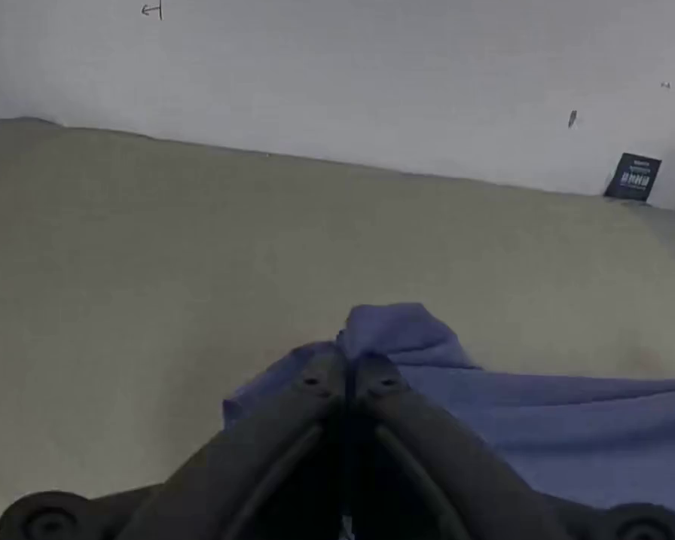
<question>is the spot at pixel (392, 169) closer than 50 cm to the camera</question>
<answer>no</answer>
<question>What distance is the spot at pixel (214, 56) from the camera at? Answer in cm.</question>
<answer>75.8 cm</answer>
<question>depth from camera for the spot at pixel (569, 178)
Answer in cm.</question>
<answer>101.7 cm</answer>
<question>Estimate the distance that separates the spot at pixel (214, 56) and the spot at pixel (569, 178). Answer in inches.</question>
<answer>36.8 in</answer>
